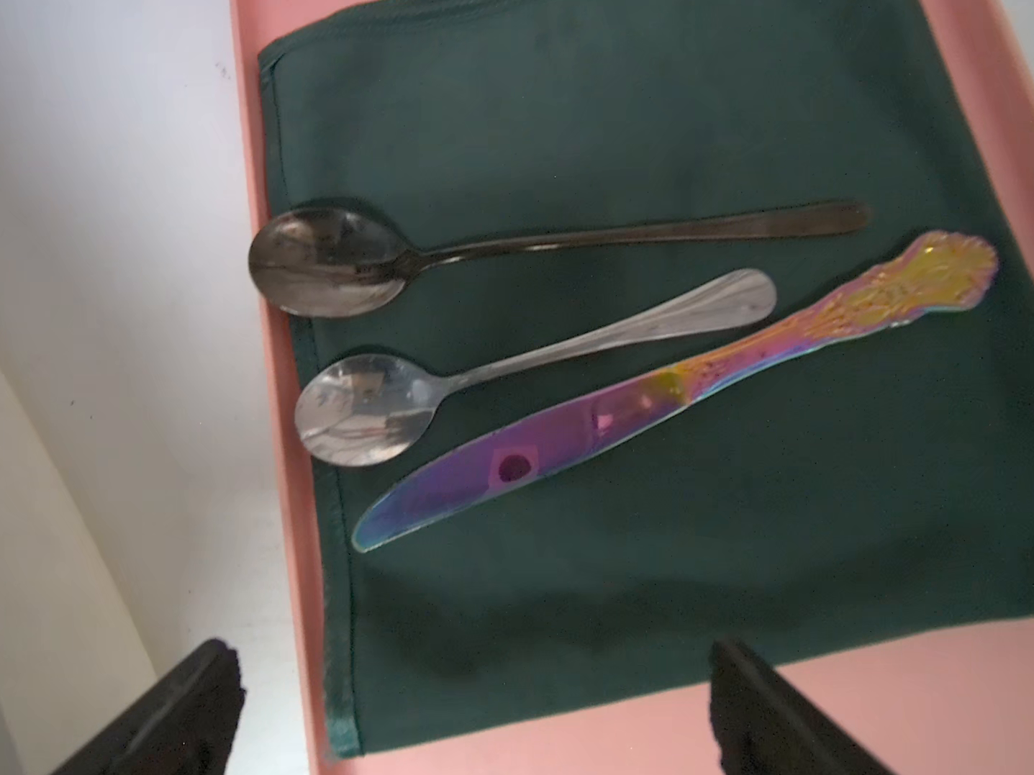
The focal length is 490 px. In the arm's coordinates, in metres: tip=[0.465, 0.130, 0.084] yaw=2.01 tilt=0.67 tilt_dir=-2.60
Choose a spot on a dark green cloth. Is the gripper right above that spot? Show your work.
Dark green cloth: at (899, 488)
Spot straight below the gripper: (483, 599)
Offset right in the image ≈ 0.129 m
Offset up in the image ≈ 0.032 m
Image right, in the arm's axes = (cos(yaw), sin(yaw)) = (cos(2.01), sin(2.01)) = (-0.425, 0.905)
Image up, in the arm's axes = (-sin(yaw), cos(yaw)) = (-0.905, -0.425)
Move = offset right * image right + offset up * image up = 0.129 * (-0.425, 0.905) + 0.032 * (-0.905, -0.425) = (-0.084, 0.103) m
New position = tip + move = (0.465, 0.130) + (-0.084, 0.103) = (0.381, 0.233) m
Distance to move = sqrt((-0.084)^2 + 0.103^2) = 0.133 m
Lined up (within 0.02 m)? 0.133 >= 0.02, so no
